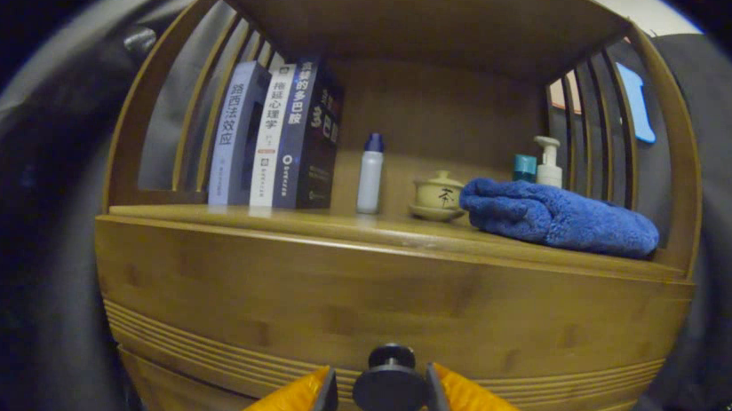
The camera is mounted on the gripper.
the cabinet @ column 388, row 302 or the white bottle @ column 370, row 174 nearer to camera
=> cabinet
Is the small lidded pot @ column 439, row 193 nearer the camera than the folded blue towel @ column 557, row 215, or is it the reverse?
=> folded blue towel
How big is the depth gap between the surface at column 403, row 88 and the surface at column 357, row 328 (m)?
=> 0.379
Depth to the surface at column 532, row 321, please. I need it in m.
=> 0.140
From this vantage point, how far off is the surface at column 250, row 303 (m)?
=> 0.158
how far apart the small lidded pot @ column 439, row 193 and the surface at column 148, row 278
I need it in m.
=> 0.358
